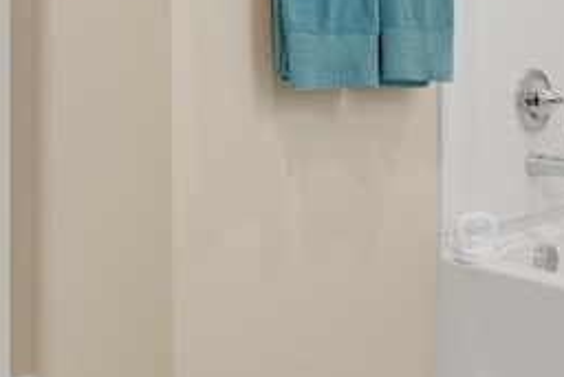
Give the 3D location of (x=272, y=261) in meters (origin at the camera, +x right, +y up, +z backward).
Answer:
(-0.02, -0.13, -1.24)

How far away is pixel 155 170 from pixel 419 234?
709 mm

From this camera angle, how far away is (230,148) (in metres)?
1.15

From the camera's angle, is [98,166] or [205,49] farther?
[98,166]

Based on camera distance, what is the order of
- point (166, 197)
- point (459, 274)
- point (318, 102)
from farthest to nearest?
point (459, 274) > point (318, 102) > point (166, 197)

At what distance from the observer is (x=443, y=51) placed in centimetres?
139

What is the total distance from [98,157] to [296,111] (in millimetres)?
429

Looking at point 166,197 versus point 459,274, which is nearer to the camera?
point 166,197

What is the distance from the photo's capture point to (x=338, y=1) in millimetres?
1185

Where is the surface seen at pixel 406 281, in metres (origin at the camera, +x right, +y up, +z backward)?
(0.29, -0.21, -1.52)

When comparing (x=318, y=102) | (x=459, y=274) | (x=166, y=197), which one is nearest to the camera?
(x=166, y=197)

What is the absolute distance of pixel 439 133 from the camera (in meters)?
1.55

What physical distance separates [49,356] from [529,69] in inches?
59.5

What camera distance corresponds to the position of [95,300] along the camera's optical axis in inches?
54.1

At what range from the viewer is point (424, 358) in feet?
5.25

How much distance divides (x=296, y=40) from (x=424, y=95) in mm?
485

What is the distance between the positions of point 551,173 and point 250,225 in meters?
1.02

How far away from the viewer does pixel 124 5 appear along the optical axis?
1172mm

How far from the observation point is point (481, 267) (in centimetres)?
153

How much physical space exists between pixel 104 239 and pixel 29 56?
590mm

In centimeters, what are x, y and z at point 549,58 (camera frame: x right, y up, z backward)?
(80, 39, -188)

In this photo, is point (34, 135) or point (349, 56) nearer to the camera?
point (349, 56)

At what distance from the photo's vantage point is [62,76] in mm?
1440
